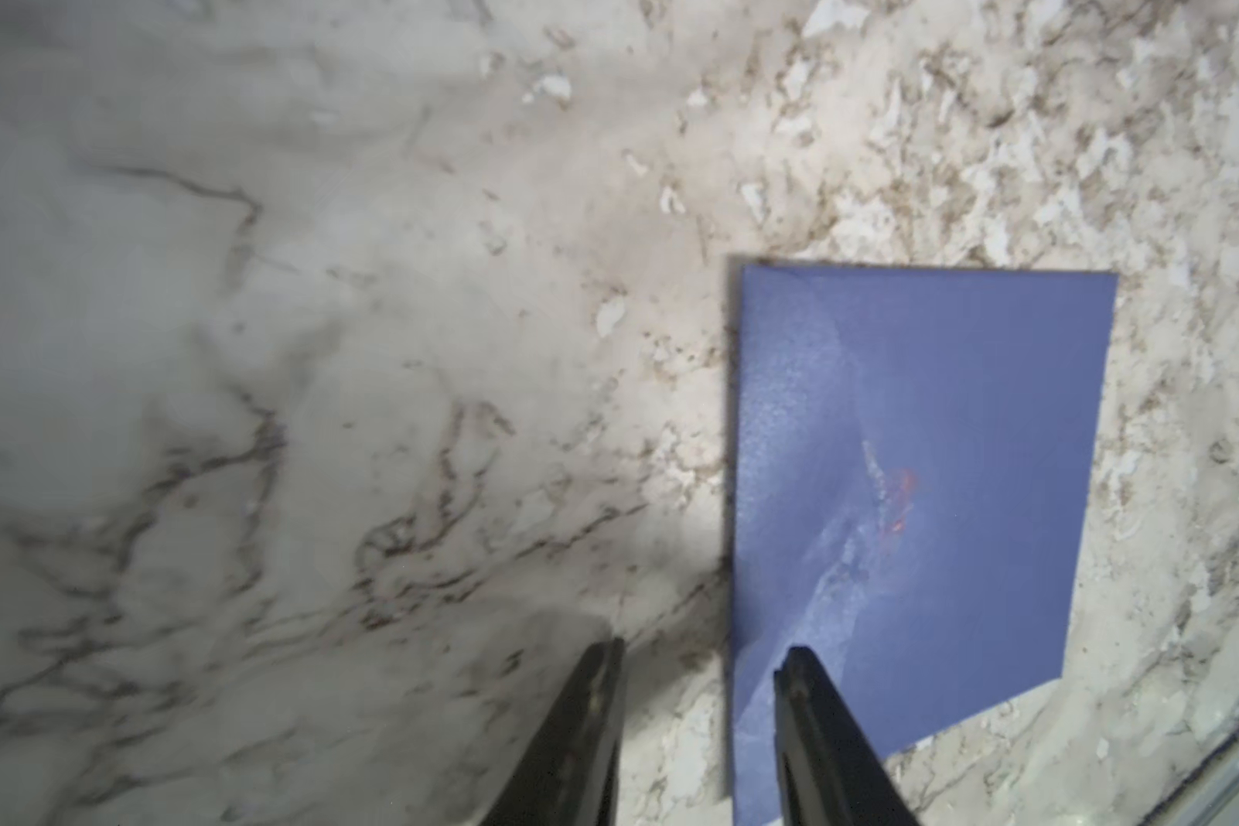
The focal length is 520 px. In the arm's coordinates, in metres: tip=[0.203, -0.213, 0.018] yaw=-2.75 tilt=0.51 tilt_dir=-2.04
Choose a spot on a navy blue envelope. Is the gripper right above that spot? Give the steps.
Navy blue envelope: at (920, 383)
Spot straight below the gripper: (677, 638)
Error right in the picture ≈ 0.055 m
Error up in the picture ≈ 0.044 m
Picture right, in the arm's axes = (cos(yaw), sin(yaw)) = (cos(-2.75), sin(-2.75)) = (-0.924, -0.382)
Picture up, in the arm's axes = (-sin(yaw), cos(yaw)) = (0.382, -0.924)
Move = error right × picture right + error up × picture up = 0.055 × (-0.924, -0.382) + 0.044 × (0.382, -0.924) = (-0.034, -0.062) m
Goal = tip + move = (0.203, -0.213) + (-0.034, -0.062) = (0.169, -0.275) m
Length of the move = √((-0.034)² + (-0.062)²) = 0.071 m
Lined up (within 0.02 m)? 0.071 ≥ 0.02, so no
